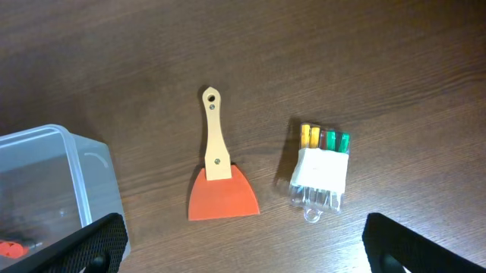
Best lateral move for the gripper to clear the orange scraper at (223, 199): right.
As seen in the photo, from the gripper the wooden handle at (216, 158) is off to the left.
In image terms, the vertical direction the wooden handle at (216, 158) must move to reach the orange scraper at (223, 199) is down.
